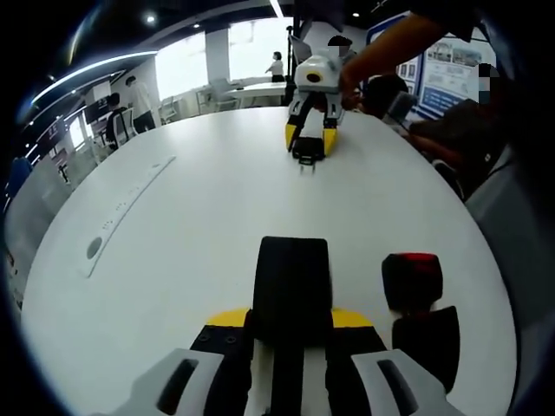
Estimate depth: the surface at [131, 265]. 5.9 inches.
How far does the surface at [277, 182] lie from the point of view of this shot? 9.6 inches.
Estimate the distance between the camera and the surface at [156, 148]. 15.9 inches.
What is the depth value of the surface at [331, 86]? 9.6 inches.
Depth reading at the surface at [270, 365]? 3.9 inches.
